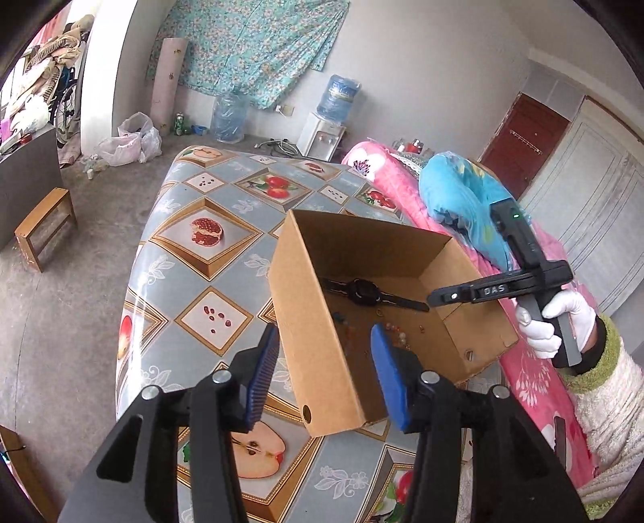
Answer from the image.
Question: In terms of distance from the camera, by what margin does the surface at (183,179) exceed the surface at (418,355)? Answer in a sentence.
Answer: Relative to the surface at (418,355), the surface at (183,179) is further back by 6.4 cm.

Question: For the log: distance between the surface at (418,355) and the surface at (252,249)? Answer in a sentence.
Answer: The distance of the surface at (418,355) from the surface at (252,249) is about 28.9 cm.

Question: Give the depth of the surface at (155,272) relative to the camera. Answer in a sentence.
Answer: The surface at (155,272) appears at a camera distance of 25.8 cm.

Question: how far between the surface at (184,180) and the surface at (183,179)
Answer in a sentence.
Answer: The Euclidean distance from the surface at (184,180) to the surface at (183,179) measures 0.7 cm.

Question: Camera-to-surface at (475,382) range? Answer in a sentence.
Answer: The camera is separated from the surface at (475,382) by 33.0 cm.

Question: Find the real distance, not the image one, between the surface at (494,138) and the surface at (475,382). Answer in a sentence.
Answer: As the crow flies, the surface at (494,138) to the surface at (475,382) is 319.8 cm.

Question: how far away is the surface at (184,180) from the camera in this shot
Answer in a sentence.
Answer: The distance from the camera to the surface at (184,180) comes out to 39.2 cm.

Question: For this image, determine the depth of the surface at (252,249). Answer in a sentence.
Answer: The camera is separated from the surface at (252,249) by 35.0 cm.

